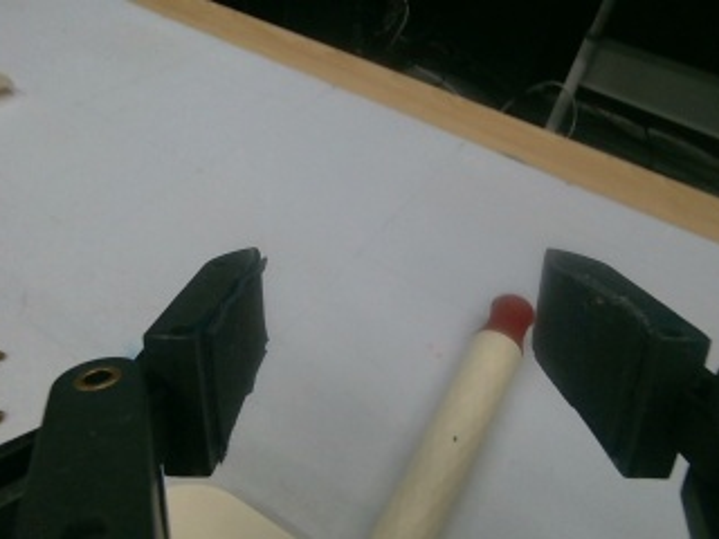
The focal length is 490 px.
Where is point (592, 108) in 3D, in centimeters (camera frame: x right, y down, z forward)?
(77.1, -53.3, 161.0)

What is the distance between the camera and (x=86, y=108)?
1.127 ft

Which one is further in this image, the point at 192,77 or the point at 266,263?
the point at 192,77

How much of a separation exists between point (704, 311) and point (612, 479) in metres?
0.13

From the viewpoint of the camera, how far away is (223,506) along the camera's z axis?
177 mm

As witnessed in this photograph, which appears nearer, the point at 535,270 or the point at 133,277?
the point at 133,277

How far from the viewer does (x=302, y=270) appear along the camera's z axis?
26.0 cm

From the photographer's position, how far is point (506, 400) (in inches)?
8.65

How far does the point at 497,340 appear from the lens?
22.2 centimetres

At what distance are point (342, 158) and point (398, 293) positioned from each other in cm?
12.2

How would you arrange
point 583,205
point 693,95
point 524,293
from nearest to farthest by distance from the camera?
1. point 524,293
2. point 583,205
3. point 693,95

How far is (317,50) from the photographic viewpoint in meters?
0.49

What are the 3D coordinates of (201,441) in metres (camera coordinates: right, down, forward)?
(-0.023, 0.025, 0.071)

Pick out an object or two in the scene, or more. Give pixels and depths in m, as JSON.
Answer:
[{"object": "handle", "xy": [454, 423], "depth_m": 0.197}]

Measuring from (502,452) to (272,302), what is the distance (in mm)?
125

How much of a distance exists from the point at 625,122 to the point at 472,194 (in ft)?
5.35

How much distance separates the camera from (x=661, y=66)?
136.3cm

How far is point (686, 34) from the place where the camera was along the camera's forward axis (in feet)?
4.24
